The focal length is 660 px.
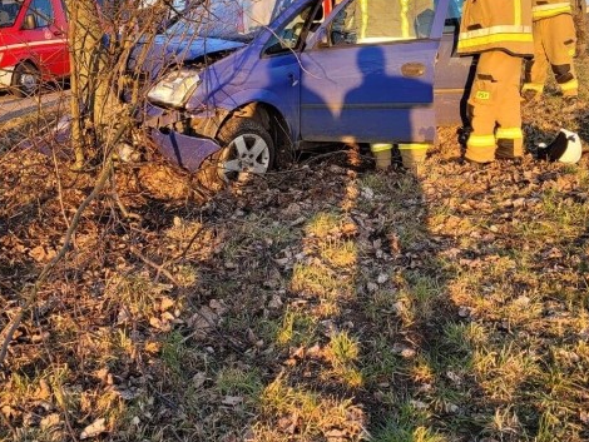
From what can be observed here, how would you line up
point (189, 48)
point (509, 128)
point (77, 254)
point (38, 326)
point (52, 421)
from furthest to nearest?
point (509, 128)
point (189, 48)
point (77, 254)
point (38, 326)
point (52, 421)

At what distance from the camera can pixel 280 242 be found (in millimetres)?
4099

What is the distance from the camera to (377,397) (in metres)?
2.75

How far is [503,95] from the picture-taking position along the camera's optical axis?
566cm

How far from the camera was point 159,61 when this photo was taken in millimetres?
4442

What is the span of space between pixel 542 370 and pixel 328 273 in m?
1.18

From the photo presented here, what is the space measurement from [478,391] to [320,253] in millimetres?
1376

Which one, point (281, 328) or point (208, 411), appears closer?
point (208, 411)

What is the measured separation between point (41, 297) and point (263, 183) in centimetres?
219

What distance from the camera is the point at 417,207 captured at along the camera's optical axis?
4.77 m

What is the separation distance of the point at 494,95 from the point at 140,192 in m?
3.05

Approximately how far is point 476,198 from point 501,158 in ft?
3.73

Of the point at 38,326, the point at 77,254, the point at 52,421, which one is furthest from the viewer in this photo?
the point at 77,254

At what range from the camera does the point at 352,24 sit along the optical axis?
5.52m

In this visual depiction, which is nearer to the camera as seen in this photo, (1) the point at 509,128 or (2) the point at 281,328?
(2) the point at 281,328

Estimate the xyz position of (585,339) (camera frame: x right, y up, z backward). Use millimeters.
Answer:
(1254, -508, -3102)

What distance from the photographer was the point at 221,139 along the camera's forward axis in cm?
515

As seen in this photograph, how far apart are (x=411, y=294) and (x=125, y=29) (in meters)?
2.45

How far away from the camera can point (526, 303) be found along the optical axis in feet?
11.2

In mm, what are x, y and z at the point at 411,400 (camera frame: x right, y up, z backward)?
(448, -697, -2728)

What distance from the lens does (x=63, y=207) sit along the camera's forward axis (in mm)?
3772

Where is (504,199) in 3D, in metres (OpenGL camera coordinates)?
(1.48, 0.16, -4.91)

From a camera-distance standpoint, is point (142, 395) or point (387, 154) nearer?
point (142, 395)
